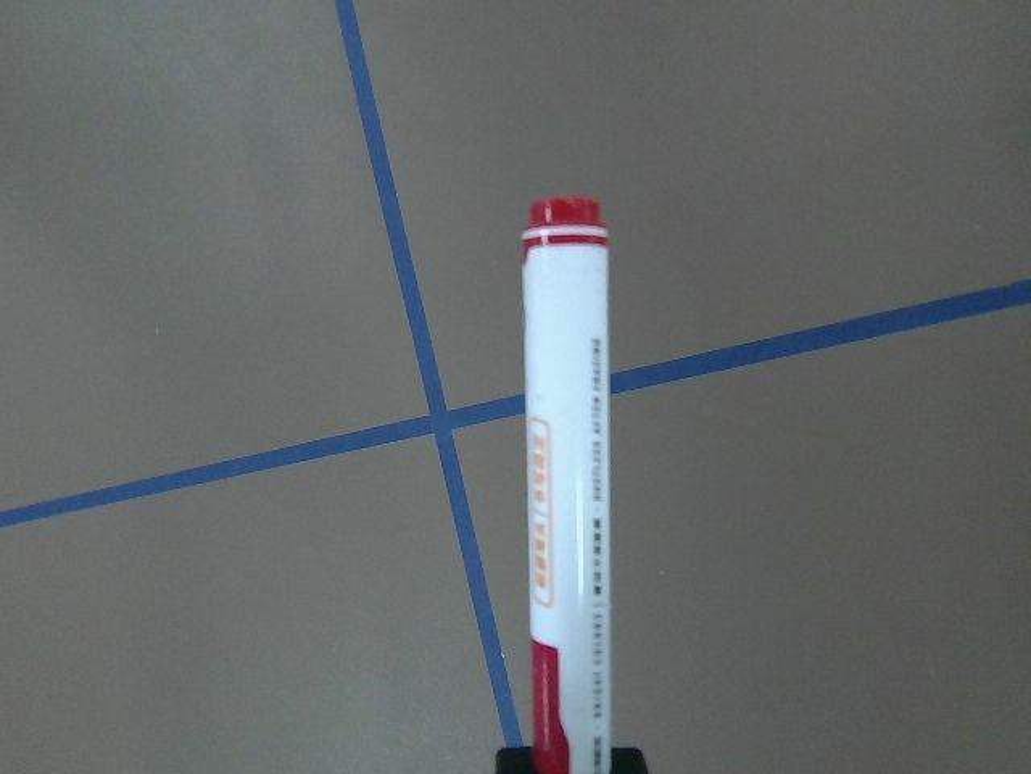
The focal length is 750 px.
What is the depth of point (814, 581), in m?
0.354
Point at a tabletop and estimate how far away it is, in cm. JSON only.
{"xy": [774, 176], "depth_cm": 34.3}
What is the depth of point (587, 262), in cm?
12.0
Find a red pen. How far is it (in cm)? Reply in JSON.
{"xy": [563, 482], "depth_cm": 12.3}
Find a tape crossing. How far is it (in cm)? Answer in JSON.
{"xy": [443, 424], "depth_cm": 40.3}
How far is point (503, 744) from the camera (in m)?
0.409
